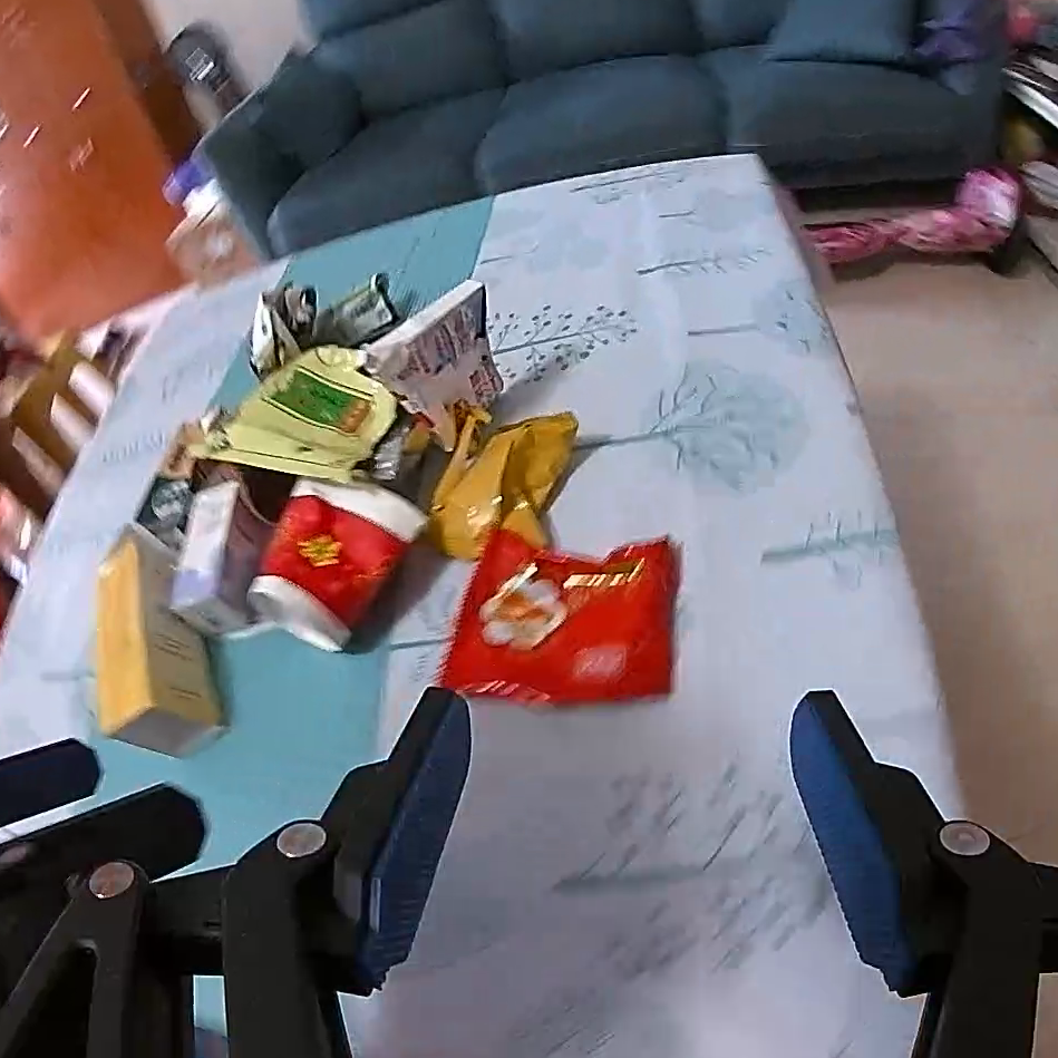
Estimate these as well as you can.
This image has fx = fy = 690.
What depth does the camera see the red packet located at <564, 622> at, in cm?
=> I'd estimate 35 centimetres.
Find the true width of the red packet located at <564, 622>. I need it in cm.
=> My estimate is 12 centimetres.
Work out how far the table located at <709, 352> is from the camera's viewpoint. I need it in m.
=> Maybe 0.46 metres.
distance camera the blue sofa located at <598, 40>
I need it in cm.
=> 180 centimetres from the camera.
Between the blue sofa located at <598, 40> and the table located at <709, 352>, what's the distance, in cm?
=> Just about 200 centimetres.
